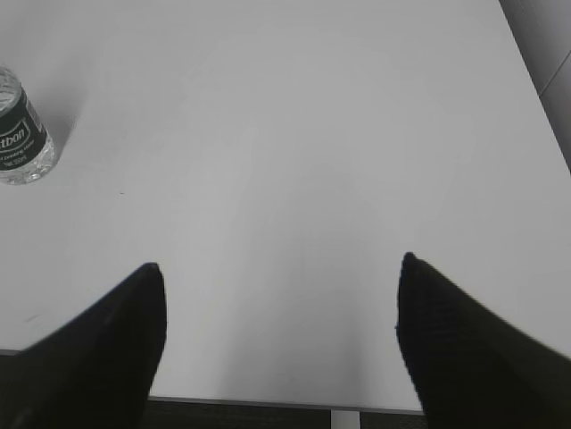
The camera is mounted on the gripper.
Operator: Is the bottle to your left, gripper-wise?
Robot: yes
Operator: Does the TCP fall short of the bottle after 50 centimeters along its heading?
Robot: no
